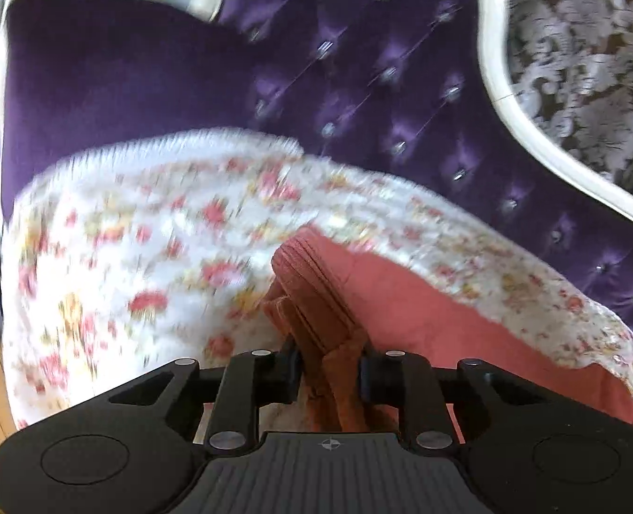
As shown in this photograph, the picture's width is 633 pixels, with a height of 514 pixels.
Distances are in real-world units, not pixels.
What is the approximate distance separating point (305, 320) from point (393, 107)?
1.507 ft

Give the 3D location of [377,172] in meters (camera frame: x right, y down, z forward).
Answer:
(0.098, -0.137, 0.548)

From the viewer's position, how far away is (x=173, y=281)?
0.235 meters

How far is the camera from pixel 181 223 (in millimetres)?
281

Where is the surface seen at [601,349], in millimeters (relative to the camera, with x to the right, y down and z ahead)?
(364, 120, 326)

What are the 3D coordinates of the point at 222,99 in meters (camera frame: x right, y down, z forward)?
(-0.134, -0.223, 0.451)

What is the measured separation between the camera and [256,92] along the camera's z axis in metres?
0.479

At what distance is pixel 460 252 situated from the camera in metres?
0.400

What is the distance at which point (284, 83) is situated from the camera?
1.581 feet

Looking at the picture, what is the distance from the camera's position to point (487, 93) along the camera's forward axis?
1.552 feet

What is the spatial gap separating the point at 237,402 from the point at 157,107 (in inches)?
16.95

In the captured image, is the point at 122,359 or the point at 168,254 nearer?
the point at 122,359

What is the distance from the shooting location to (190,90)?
41.2cm

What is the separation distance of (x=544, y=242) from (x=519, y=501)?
1.836 ft

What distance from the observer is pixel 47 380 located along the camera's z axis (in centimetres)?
14.6

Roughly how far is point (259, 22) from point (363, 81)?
0.184 meters

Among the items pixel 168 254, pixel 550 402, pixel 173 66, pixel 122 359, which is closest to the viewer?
pixel 550 402

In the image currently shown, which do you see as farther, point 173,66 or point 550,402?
point 173,66

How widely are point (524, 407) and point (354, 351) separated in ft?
0.258

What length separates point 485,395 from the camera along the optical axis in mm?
72

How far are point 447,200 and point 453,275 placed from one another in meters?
0.224

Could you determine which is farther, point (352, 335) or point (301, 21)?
point (301, 21)

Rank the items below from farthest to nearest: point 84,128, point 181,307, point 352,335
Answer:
point 84,128 → point 181,307 → point 352,335
